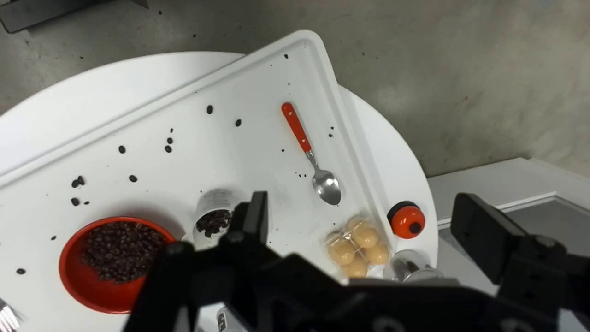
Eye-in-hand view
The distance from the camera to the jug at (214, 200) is 518 mm.
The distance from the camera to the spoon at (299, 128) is 542 mm.
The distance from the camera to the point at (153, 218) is 526 mm.
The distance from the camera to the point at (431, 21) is 1474 mm.
